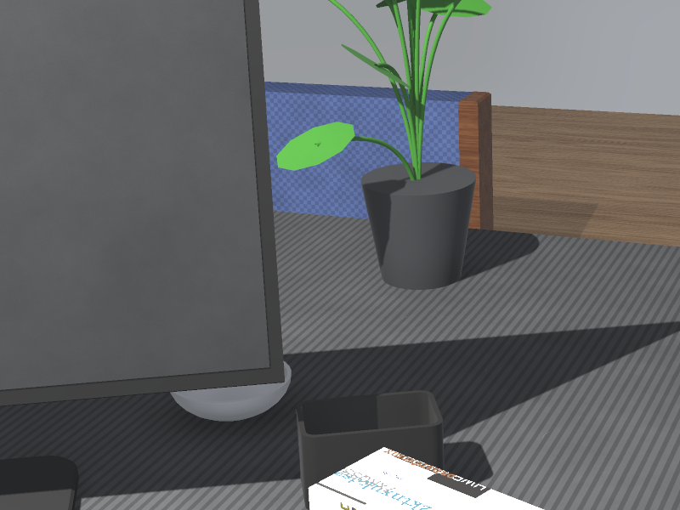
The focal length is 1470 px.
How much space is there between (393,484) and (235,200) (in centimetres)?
19.8

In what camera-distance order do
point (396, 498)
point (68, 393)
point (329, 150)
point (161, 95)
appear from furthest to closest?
point (329, 150), point (68, 393), point (161, 95), point (396, 498)

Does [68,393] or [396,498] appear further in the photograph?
[68,393]

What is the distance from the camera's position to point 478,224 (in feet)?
8.072

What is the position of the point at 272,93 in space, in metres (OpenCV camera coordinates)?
(-0.148, -0.354, 3.214)

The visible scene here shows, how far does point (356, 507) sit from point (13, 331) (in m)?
0.251

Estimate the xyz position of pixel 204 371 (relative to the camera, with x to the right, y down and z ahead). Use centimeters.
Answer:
(-8.5, 7.4, 92.4)

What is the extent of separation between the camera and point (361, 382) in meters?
1.142

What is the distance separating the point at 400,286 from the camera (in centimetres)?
132.7

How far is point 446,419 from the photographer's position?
107.3 centimetres

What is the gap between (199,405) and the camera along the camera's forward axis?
106.2 centimetres

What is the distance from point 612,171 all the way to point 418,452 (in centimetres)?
403.5

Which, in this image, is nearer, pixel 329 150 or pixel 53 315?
pixel 53 315

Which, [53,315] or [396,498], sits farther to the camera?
[53,315]

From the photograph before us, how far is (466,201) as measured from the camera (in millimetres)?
1303

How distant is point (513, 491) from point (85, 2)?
0.417 meters

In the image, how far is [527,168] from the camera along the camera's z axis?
16.230ft

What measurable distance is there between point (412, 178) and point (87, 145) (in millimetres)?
497

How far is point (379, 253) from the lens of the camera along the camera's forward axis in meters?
1.332

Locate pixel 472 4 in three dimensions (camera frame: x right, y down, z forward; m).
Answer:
(0.115, -0.218, 1.281)

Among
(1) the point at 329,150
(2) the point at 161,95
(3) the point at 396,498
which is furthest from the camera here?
(1) the point at 329,150

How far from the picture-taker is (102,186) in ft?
2.880

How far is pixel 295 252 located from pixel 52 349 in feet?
1.788
